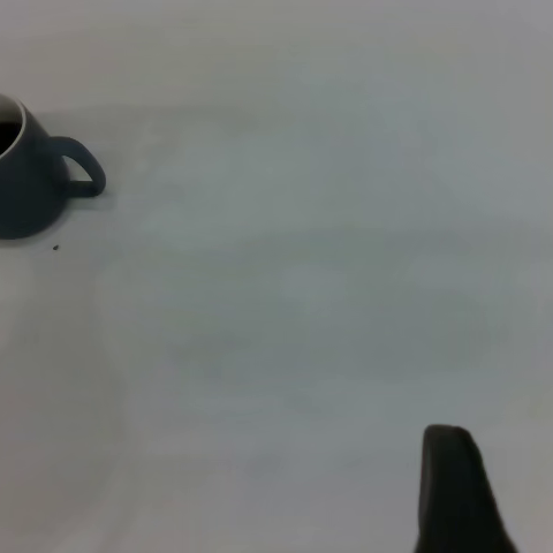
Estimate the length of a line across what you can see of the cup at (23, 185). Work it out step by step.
Real span ≈ 10.0 cm
Endpoints: (23, 105), (23, 237)
Span in pixels = 237 − 105 = 132 px
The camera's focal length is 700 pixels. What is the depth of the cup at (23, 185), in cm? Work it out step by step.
Distance = focal length × real span ÷ span in pixels = 700 × 10.0 ÷ 132 = 53.0 cm
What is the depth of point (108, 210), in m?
0.559
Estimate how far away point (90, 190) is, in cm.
56.6
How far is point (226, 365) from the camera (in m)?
0.494
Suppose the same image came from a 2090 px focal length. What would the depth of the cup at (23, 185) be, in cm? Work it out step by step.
Distance = focal length × real span ÷ span in pixels = 2090 × 10.0 ÷ 132 = 158.3 cm
